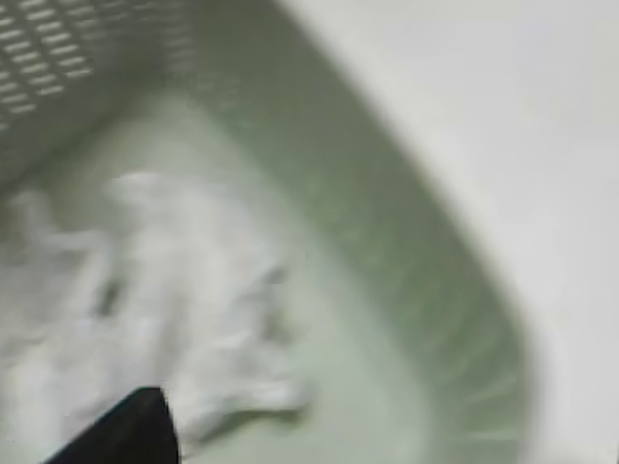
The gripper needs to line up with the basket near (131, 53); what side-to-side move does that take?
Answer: left: 4.4 in
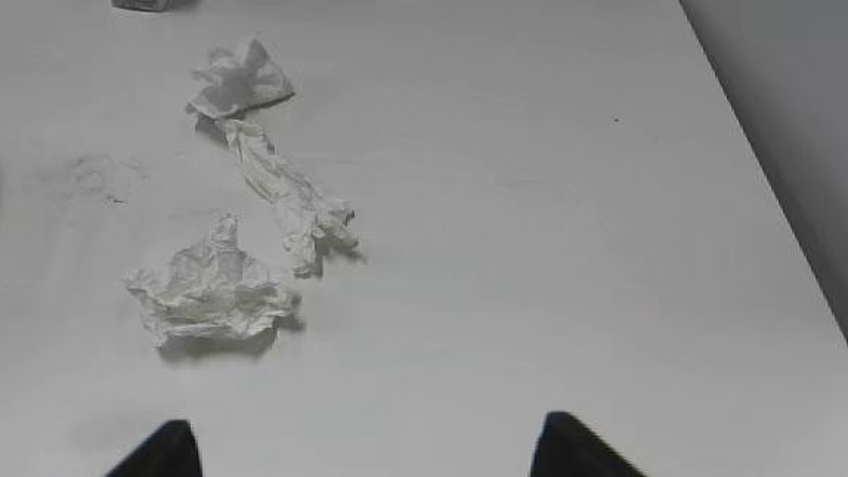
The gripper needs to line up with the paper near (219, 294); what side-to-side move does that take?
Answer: left: 3.0 in
